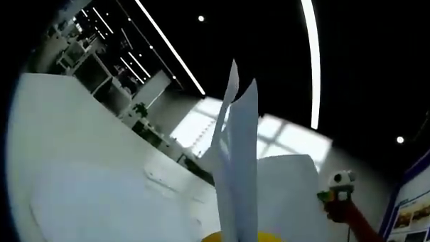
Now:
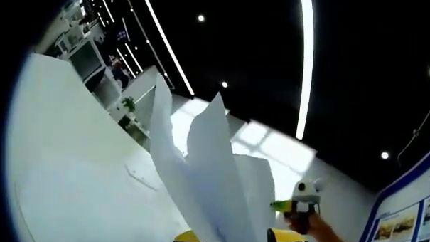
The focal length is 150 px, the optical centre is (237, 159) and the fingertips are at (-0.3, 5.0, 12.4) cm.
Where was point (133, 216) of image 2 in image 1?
[153, 219]
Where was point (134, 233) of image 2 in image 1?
[155, 237]
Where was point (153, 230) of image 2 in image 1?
[174, 233]
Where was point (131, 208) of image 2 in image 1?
[151, 211]
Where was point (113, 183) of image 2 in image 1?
[131, 187]
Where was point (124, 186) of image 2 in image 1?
[142, 189]
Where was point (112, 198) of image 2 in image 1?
[131, 203]
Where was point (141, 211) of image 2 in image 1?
[162, 214]
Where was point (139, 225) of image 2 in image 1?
[160, 228]
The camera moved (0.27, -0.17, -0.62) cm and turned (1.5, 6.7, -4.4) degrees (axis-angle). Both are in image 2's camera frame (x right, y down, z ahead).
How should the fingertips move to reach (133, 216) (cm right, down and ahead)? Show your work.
Same point in image 1: (153, 219)
Lens distortion: too large to triangulate
Depth by eye ~ 17.3 cm
Right of the camera ~ -15.7 cm
Down from the camera ~ 8.6 cm
From the fingertips = (right, down, depth) - fingertips = (-15.7, 8.6, 17.3) - (-0.3, 5.0, 12.4) = (-15.4, 3.6, 4.9) cm
Between the fingers? no
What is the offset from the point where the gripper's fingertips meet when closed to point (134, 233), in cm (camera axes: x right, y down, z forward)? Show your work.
Same point in image 1: (155, 237)
Lens distortion: too large to triangulate
Depth by eye ~ 14.2 cm
Right of the camera ~ -13.3 cm
Down from the camera ~ 9.6 cm
From the fingertips = (right, down, depth) - fingertips = (-13.3, 9.6, 14.2) - (-0.3, 5.0, 12.4) = (-13.0, 4.6, 1.8) cm
Between the fingers? no
